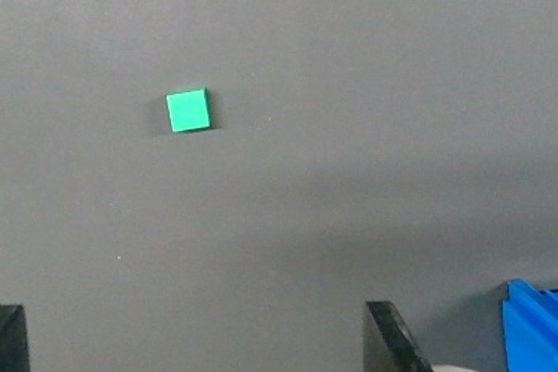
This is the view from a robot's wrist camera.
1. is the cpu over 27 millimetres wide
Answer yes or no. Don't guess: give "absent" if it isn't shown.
absent
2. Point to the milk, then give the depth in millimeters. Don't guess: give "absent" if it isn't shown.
absent
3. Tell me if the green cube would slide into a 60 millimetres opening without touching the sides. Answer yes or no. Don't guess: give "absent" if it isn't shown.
yes
